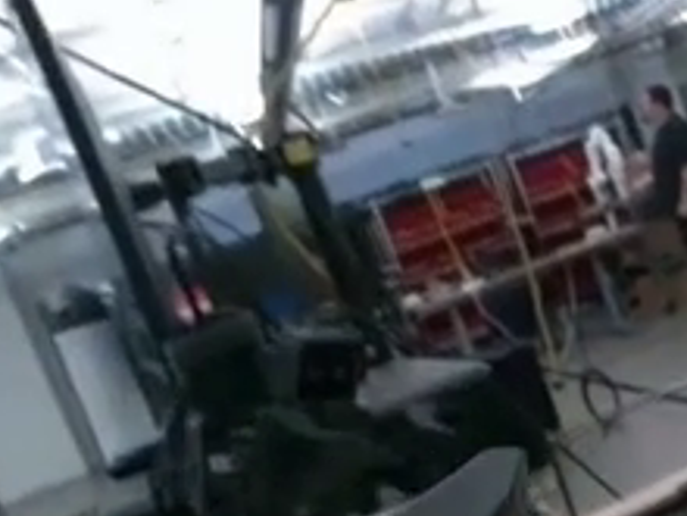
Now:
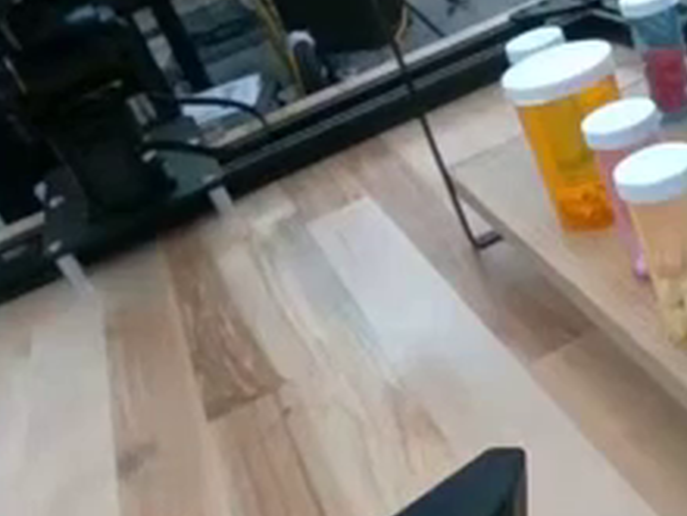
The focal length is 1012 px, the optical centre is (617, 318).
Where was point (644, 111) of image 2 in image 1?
out of view
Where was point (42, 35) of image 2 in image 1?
out of view
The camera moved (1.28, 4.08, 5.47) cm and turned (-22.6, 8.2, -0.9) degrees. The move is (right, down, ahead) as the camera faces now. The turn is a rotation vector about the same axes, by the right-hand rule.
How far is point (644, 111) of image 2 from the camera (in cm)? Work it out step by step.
Match in image 1: out of view, so can't triangulate
Depth by eye ≈ 34.3 cm
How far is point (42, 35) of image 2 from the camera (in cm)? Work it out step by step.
Match in image 1: out of view, so can't triangulate
Depth by eye ≈ 61.3 cm
